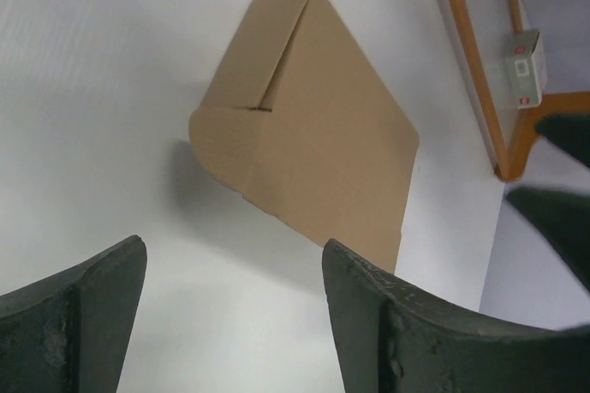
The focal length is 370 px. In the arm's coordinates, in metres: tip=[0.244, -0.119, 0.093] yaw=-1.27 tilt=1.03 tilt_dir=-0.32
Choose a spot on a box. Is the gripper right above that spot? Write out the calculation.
Box: at (305, 135)
Where the gripper would land: (134, 215)
Offset right in the image: about 0.071 m
Offset up in the image: about 0.045 m
Image right, in the arm's axes = (cos(yaw), sin(yaw)) = (cos(-1.27), sin(-1.27)) = (0.296, -0.955)
Image up, in the arm's axes = (-sin(yaw), cos(yaw)) = (0.955, 0.296)
Move = offset right * image right + offset up * image up = 0.071 * (0.296, -0.955) + 0.045 * (0.955, 0.296) = (0.064, -0.054) m
Target = tip + move = (0.244, -0.119) + (0.064, -0.054) = (0.308, -0.173) m
Length of the move = sqrt(0.064^2 + (-0.054)^2) = 0.084 m
Lined up (within 0.02 m)? 0.084 >= 0.02, so no
